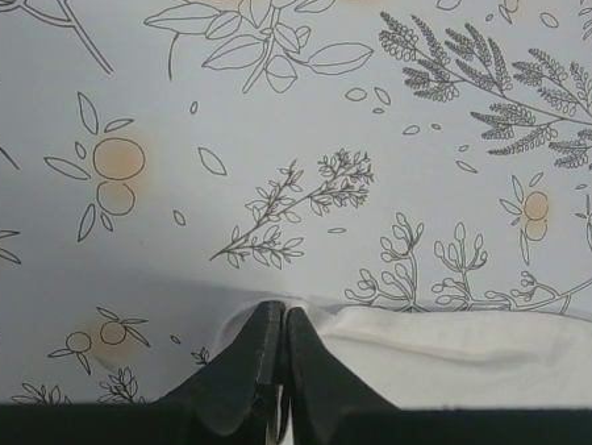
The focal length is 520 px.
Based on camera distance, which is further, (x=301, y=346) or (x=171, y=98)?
(x=171, y=98)

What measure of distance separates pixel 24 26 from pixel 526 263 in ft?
0.554

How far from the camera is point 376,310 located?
0.163 metres

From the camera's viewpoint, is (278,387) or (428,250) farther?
(428,250)

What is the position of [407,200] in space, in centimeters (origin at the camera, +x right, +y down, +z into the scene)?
(3.5, -0.7, 16.3)

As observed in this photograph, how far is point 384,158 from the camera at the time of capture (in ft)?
0.520

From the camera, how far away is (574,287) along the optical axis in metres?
0.192

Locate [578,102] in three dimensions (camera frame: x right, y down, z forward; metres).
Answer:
(0.098, -0.041, 0.181)

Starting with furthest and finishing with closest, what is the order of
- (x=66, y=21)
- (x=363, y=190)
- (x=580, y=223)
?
(x=580, y=223) > (x=363, y=190) > (x=66, y=21)

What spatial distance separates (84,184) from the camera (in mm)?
130

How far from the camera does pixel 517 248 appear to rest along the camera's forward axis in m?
0.180

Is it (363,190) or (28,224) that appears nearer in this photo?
(28,224)

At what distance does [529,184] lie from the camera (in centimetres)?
17.9

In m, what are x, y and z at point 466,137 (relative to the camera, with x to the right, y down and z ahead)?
(0.054, -0.027, 0.168)

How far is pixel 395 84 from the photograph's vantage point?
15.7 cm

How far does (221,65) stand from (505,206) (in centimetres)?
10.5

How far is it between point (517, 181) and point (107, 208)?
0.132m

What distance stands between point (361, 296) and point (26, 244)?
0.096 m

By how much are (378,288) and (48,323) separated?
9.6 centimetres

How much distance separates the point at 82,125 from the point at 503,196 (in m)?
0.133

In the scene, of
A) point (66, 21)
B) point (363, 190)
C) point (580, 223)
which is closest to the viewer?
point (66, 21)

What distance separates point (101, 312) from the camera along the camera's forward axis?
135mm

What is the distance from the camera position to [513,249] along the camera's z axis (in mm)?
180
